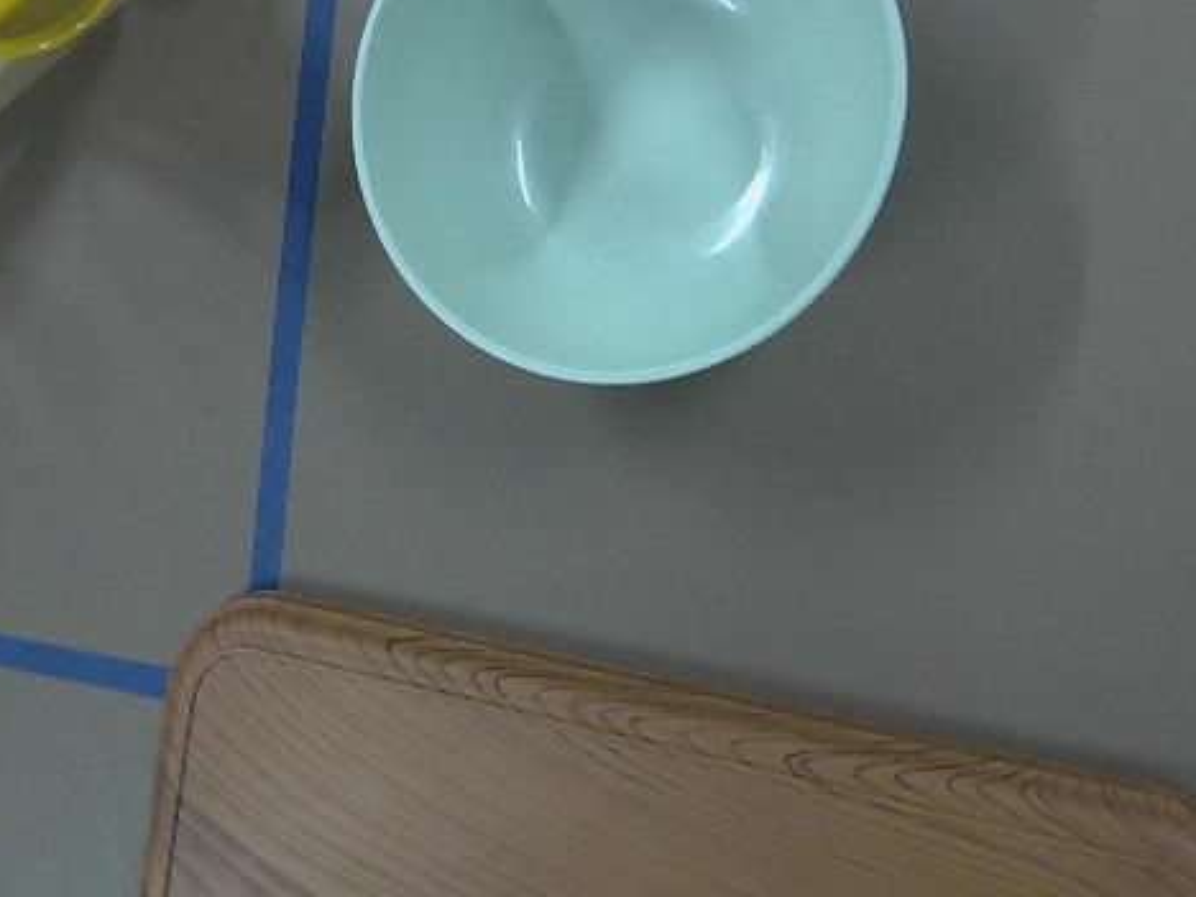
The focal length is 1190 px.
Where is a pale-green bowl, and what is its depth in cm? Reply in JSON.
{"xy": [632, 93], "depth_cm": 33.1}
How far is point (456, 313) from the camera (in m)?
0.29
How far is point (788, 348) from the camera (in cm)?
32.0
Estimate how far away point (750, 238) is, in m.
0.32
